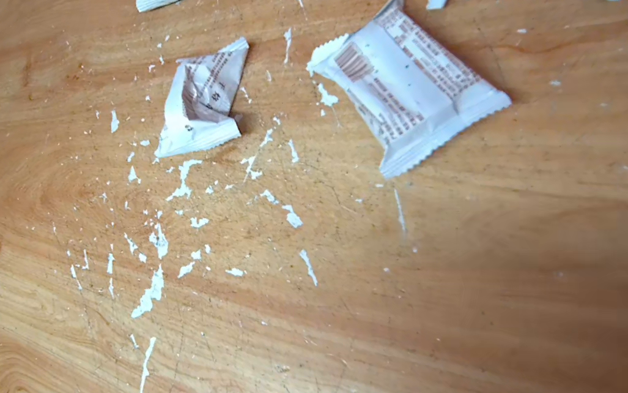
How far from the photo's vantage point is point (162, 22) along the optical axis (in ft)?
1.004

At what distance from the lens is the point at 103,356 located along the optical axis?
0.825 ft

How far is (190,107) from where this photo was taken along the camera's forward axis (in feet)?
0.779

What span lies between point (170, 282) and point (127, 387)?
7.0 centimetres

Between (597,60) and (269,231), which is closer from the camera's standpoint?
(597,60)

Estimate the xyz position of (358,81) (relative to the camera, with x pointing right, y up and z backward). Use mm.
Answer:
(18, 50, -209)

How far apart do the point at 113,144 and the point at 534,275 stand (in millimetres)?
274

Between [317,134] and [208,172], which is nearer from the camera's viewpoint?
[317,134]

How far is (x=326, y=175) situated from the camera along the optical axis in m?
0.224

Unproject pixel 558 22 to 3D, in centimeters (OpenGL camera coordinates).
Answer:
(9.8, 6.6, -20.2)

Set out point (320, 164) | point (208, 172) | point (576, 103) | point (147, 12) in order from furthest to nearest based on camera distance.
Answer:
1. point (147, 12)
2. point (208, 172)
3. point (320, 164)
4. point (576, 103)

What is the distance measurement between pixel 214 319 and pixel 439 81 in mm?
159

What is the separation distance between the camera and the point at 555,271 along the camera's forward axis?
17.8 cm

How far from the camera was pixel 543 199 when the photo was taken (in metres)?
0.186

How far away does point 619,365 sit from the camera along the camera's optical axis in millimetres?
164

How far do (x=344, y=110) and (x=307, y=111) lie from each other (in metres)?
0.021

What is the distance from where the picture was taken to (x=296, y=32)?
25.3 cm

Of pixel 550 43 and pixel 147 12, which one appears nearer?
pixel 550 43

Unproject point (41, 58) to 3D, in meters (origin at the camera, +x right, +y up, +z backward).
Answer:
(-0.264, 0.126, -0.367)

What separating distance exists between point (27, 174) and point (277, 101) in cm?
25.5

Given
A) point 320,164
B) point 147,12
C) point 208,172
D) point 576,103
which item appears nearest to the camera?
point 576,103

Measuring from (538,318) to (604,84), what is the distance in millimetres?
89

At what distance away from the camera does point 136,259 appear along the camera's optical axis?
0.260 meters
